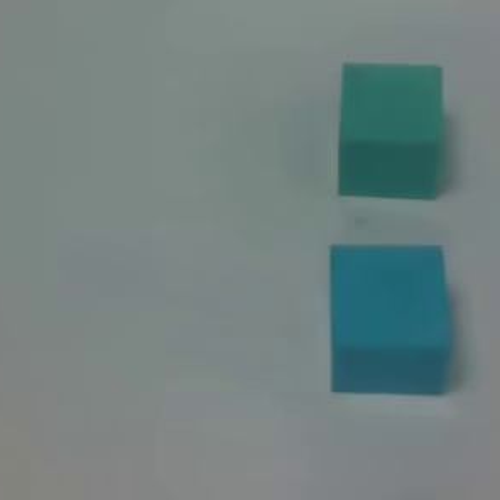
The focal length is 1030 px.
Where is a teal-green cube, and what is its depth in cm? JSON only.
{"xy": [392, 102], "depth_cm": 41.1}
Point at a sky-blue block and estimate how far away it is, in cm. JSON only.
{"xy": [389, 291], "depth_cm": 35.7}
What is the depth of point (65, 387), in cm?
38.6
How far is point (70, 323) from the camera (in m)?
0.40
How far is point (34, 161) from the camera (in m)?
0.46
